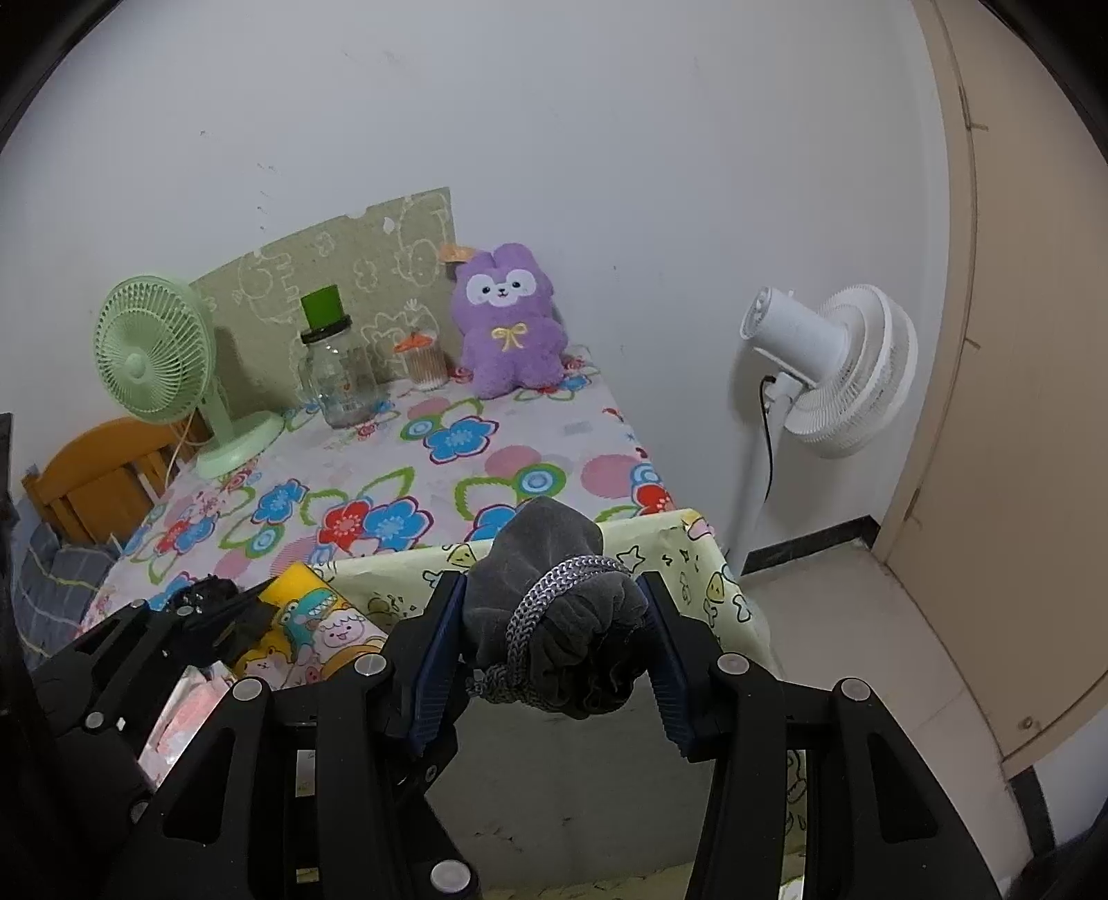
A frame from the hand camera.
The purple plush is fixed. To meet it, should the pale green printed cloth at (665, 554) go farther from the camera or closer to the camera? Select one of those two.
[A] closer
[B] farther
[B] farther
From this view, does the purple plush appear wider than 6.6 cm?
[A] No
[B] Yes
[B] Yes
which way does the pale green printed cloth at (665, 554) move in the image to get to the purple plush, up or down?
[A] up
[B] down
[A] up
